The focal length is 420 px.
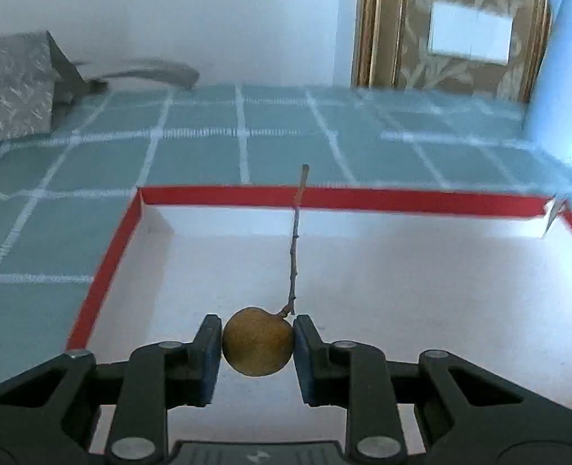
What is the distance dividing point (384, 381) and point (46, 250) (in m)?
0.26

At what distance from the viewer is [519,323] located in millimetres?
225

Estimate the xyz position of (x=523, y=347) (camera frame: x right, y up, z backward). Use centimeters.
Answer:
(14.0, -6.7, -21.0)

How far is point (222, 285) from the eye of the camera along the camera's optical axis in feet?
0.79

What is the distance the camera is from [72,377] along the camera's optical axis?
0.258 ft

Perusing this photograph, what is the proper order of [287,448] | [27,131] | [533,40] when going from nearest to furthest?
[287,448] → [27,131] → [533,40]

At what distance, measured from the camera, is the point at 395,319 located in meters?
0.23

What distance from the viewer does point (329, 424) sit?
17.3 cm

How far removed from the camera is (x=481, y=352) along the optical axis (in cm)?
20.9

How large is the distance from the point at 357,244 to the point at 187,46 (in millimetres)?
552

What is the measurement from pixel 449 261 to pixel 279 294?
120 millimetres

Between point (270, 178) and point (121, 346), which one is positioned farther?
point (270, 178)

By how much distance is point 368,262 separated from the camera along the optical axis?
26.3 cm

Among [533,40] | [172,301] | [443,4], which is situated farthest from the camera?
[533,40]

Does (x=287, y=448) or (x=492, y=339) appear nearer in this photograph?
(x=287, y=448)

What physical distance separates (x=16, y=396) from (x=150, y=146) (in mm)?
352

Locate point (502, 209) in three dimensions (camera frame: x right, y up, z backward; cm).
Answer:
(16.5, 1.7, -28.8)

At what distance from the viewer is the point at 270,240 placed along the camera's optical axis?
275 millimetres

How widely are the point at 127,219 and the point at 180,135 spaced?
193 millimetres

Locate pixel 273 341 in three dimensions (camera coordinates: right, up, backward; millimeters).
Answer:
(-4, -35, -133)

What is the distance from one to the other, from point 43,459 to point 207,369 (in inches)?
2.13

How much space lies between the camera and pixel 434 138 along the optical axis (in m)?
0.45
